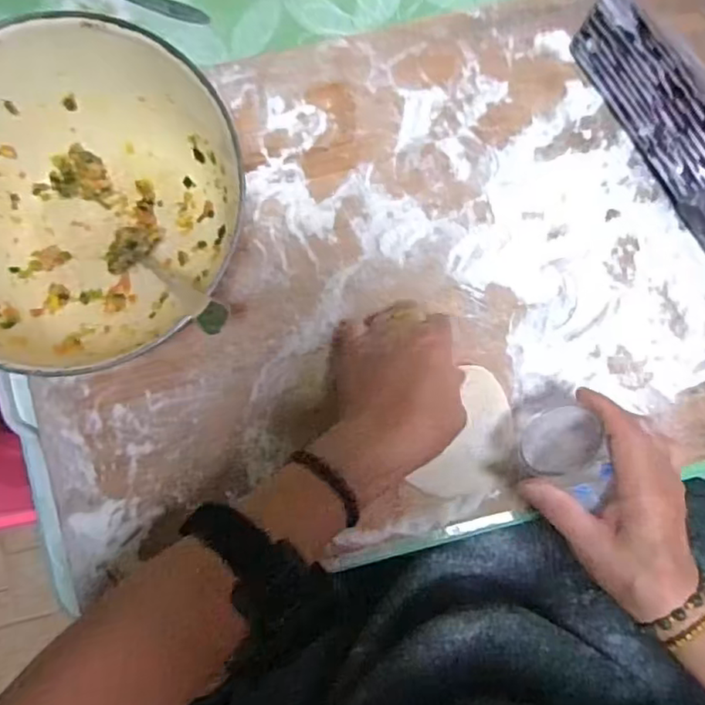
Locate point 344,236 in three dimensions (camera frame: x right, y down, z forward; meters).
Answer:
(-0.004, -0.081, 0.435)

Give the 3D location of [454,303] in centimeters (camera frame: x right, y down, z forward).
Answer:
(7.3, -3.4, 42.9)

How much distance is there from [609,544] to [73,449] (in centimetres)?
35.2

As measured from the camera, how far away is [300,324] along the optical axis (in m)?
0.429

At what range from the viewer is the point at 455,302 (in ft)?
1.408

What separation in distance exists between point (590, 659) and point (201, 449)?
0.979 ft

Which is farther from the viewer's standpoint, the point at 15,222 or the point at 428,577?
the point at 428,577

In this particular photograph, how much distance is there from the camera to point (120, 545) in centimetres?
41.8

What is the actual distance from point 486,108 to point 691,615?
0.356 meters

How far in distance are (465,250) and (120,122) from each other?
0.830ft

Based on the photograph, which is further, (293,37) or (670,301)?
(293,37)

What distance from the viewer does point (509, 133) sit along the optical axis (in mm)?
442

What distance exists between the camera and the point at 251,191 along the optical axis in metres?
0.439

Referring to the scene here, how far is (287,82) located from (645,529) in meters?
0.383

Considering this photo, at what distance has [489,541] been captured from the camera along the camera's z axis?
19.78 inches

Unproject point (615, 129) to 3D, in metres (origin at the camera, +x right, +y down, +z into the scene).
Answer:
(0.191, -0.160, 0.439)

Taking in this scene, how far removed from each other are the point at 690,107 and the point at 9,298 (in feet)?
1.616

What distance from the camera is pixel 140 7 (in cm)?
47.2

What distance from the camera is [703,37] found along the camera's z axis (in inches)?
17.39

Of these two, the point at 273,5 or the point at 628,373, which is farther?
the point at 273,5

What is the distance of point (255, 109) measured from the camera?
0.450m
